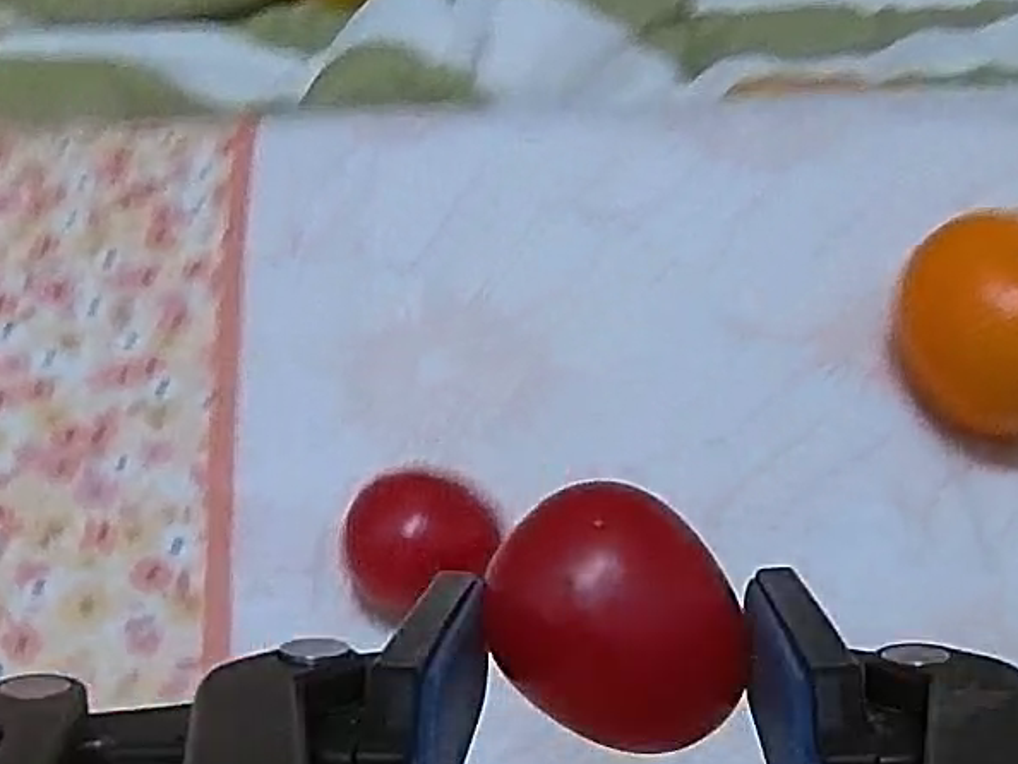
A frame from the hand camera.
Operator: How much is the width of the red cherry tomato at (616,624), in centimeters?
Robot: 3.3 cm.
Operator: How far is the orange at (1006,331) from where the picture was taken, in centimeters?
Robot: 28.5 cm.
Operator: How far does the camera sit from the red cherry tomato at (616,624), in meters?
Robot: 0.140 m.
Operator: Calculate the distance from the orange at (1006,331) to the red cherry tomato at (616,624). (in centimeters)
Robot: 17.4 cm.
